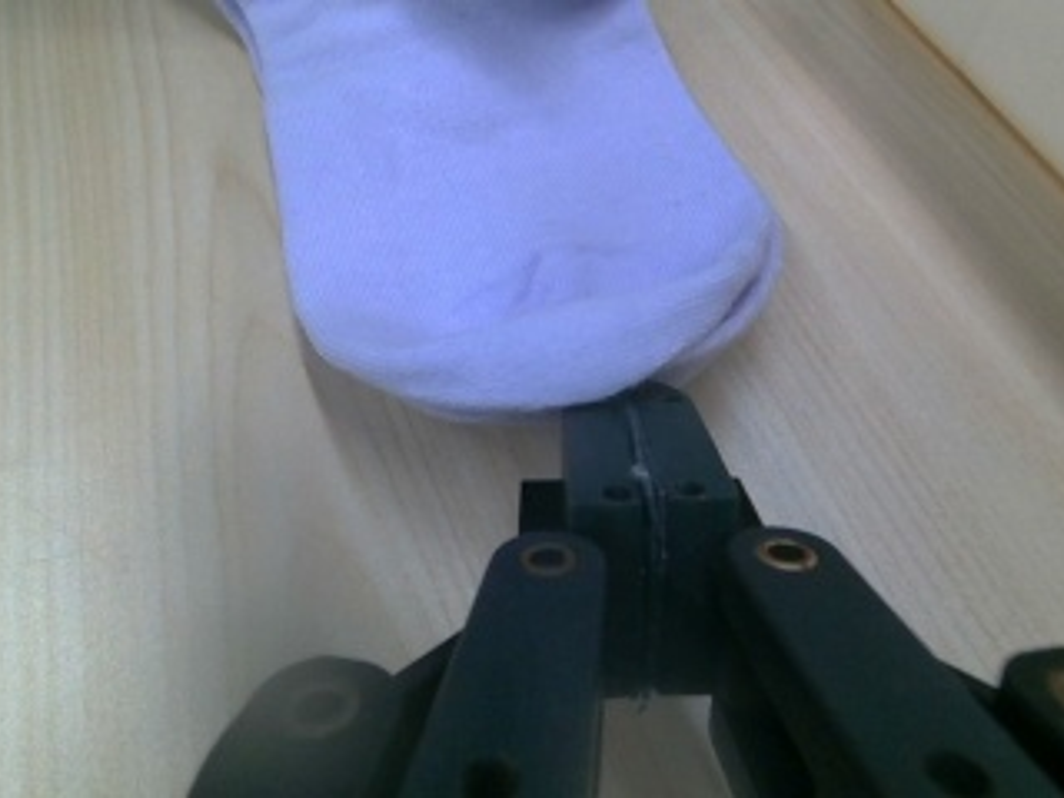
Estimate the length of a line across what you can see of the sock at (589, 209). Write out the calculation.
Physical span ≈ 8.6 cm
Edge pixels: (284, 209), (769, 209)
Apparent span = 769 − 284 = 485 px
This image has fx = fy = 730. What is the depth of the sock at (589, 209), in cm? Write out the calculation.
Depth = focal length × physical span / apparent span = 730 × 8.6 / 485 = 12.9 cm
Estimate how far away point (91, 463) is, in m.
0.12
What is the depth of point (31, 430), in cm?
12.4
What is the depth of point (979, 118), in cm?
14.6
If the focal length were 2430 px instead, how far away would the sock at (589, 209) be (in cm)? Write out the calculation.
Depth = focal length × physical span / apparent span = 2430 × 8.6 / 485 = 43.1 cm
